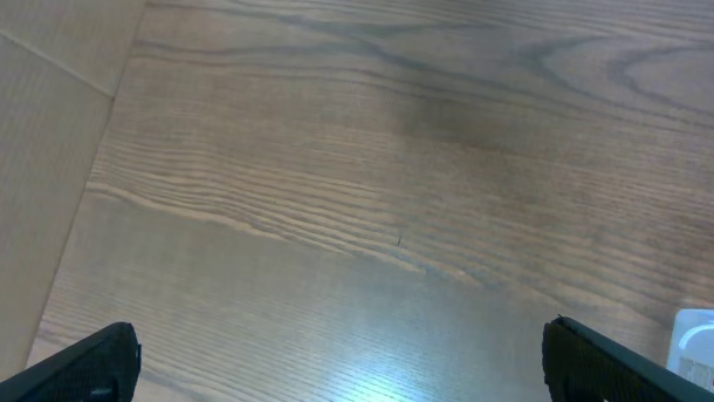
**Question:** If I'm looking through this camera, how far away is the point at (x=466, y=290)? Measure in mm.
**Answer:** 388 mm, roughly.

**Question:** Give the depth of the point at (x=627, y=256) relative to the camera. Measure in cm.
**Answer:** Around 36.6 cm.

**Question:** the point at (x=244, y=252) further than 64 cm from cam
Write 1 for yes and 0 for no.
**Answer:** 0

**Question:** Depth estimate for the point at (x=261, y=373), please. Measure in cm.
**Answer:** Depth: 41.0 cm.

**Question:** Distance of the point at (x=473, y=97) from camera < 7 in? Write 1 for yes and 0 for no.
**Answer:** 0

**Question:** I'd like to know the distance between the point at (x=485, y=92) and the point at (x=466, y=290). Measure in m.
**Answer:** It comes to 0.217 m.

